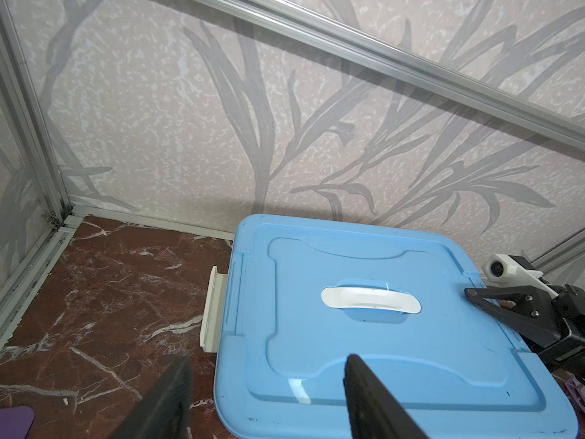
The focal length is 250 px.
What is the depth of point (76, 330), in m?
0.37
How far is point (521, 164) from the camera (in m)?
0.51
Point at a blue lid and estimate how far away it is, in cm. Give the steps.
Pixel: (478, 391)
Edge pixels: (222, 324), (536, 355)
Apparent size = √((536 - 222)² + (355 - 324)²) = 316 px
Actual size ≈ 34.0 cm
Depth = focal length · actual size / apparent size = 250 · 34.0 / 316 = 26.9 cm
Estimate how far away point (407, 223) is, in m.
0.61
